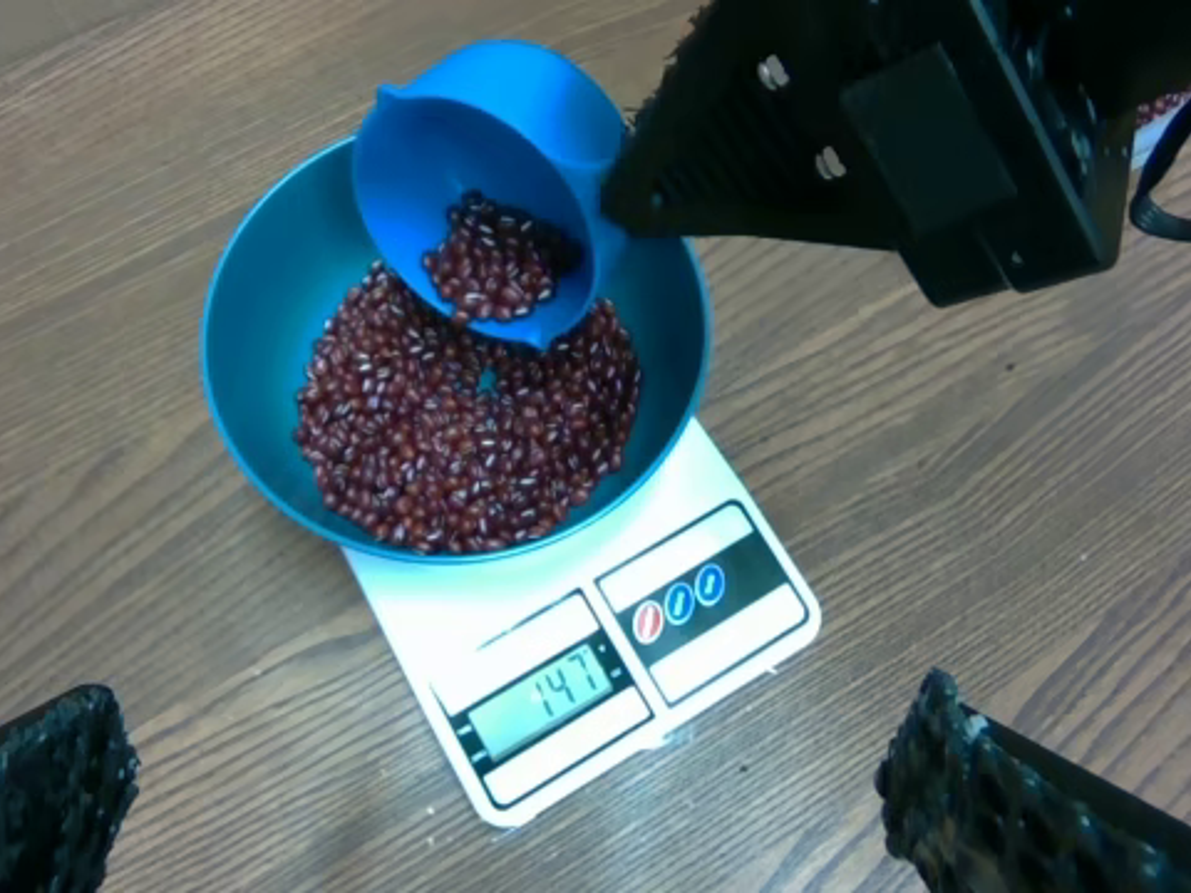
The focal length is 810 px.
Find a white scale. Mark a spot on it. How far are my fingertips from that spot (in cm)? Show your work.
Where the fingertips would meet: pixel (516, 733), depth ≈ 9.5 cm
White scale: pixel (574, 643), depth ≈ 30.8 cm
Ahead = object depth − fingertip depth = 30.8 − 9.5 = 21.3 cm
Right of the fingertips ≈ 2.0 cm
Down from the fingertips ≈ 4.1 cm
Straight-line distance = √(ahead² + right² + down²) = √(21.3² + 2.0² + 4.1²) = 21.8 cm
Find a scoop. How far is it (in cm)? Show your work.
Position in the image: (452, 140)
Opposite edges: (370, 113), (623, 249)
Span in pixels = √((623 − 370)² + (249 − 113)²) = 287 px
True span ≈ 8.1 cm
Depth = focal length × true span / span in pixels = 810 × 8.1 / 287 = 22.9 cm
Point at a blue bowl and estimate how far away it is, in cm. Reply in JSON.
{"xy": [298, 256], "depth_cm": 30.4}
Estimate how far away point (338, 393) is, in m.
0.306
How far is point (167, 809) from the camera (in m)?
0.305
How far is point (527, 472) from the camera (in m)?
0.296
